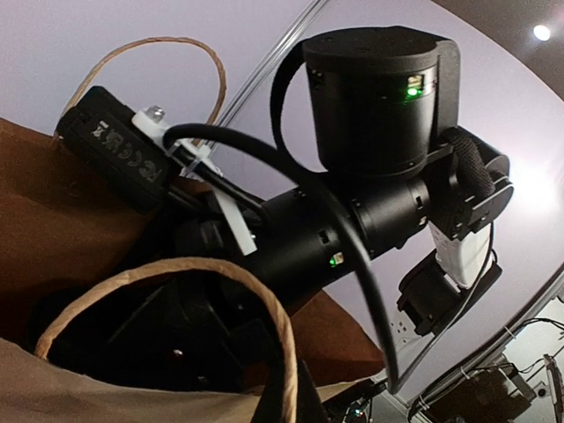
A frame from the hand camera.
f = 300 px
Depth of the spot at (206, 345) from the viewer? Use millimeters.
101 mm
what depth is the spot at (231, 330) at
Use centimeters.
10.5 cm
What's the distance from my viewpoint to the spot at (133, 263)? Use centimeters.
15.8 cm
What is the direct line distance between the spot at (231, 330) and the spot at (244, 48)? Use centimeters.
82.5 cm
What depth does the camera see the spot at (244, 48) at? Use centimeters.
74.2 cm
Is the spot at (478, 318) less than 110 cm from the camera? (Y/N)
Y
